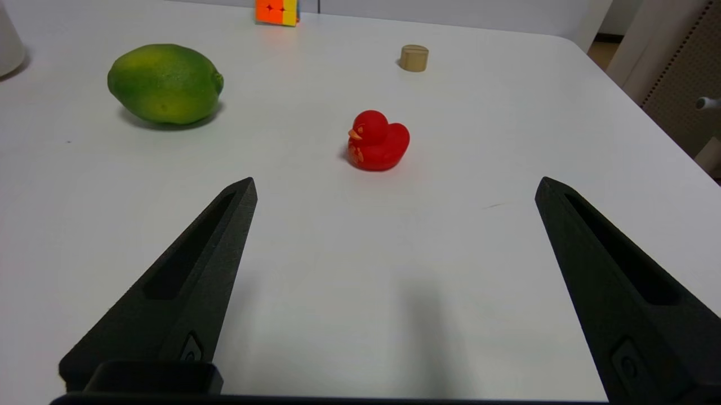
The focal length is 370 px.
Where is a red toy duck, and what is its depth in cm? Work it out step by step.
Location: (379, 141)
Edges: (350, 130), (401, 157)
Apparent size = sqrt((401 - 350)**2 + (157 - 130)**2) = 58 px
Actual size ~ 4.4 cm
Depth = focal length * actual size / apparent size = 370 * 4.4 / 58 = 28.1 cm
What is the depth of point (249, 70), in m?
0.410
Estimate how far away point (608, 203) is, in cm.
28.5
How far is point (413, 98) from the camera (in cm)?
39.0
